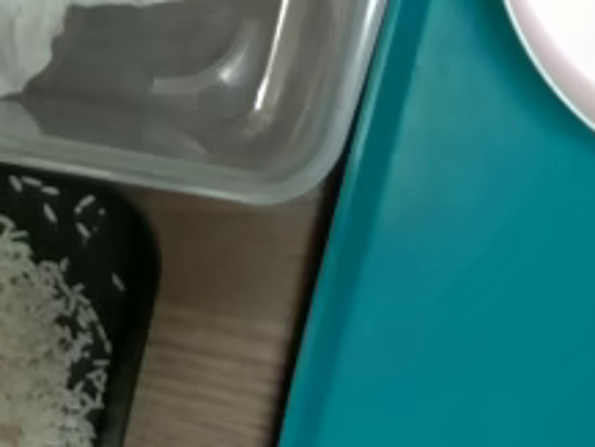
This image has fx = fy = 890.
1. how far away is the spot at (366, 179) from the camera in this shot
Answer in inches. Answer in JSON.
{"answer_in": 12.3}
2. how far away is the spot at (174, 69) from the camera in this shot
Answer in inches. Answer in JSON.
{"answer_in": 11.6}
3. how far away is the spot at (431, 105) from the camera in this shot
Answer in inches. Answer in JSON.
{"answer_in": 12.3}
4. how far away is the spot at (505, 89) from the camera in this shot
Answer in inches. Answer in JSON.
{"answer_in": 12.4}
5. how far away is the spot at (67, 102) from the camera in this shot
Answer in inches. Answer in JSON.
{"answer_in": 11.4}
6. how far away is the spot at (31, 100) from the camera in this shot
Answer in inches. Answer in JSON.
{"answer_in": 11.2}
